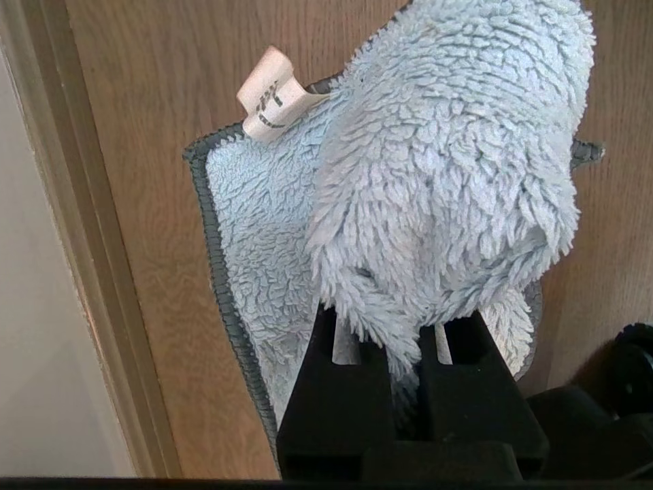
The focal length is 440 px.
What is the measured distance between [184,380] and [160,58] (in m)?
0.39

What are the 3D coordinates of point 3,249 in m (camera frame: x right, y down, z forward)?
(-0.283, 0.004, 0.401)

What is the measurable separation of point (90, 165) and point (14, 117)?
78mm

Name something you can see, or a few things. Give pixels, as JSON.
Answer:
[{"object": "fuzzy pale blue-grey cloth", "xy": [444, 169]}]

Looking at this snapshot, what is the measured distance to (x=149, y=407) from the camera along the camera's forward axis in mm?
589

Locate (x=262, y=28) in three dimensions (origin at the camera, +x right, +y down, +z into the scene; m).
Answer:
(-0.060, -0.204, 0.423)

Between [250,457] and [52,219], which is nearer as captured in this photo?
[52,219]

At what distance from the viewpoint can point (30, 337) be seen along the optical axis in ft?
1.40

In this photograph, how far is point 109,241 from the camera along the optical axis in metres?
0.51

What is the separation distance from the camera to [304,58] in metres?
0.43

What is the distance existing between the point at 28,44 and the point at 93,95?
0.06 m

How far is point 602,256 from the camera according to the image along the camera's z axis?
0.47m

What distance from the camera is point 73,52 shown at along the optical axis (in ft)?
1.47

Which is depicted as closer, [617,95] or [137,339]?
[617,95]

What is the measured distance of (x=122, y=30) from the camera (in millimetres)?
438

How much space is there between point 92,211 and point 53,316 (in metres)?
0.12

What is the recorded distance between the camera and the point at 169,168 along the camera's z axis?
1.592 feet
